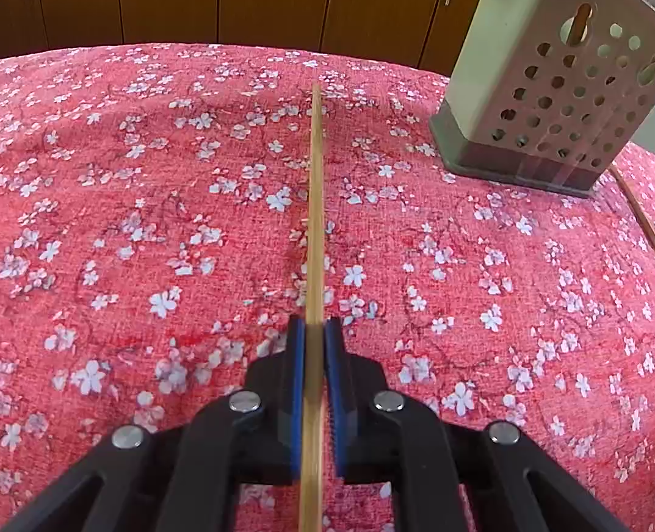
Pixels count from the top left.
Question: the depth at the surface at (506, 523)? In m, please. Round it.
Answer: approximately 0.05 meters

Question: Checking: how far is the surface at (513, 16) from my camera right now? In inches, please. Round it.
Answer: approximately 5 inches

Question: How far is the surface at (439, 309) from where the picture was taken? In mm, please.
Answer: approximately 137 millimeters

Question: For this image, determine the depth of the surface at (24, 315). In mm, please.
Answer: approximately 102 millimeters

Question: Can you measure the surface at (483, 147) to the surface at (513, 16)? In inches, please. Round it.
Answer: approximately 3 inches

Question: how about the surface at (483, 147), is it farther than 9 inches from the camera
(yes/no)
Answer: no

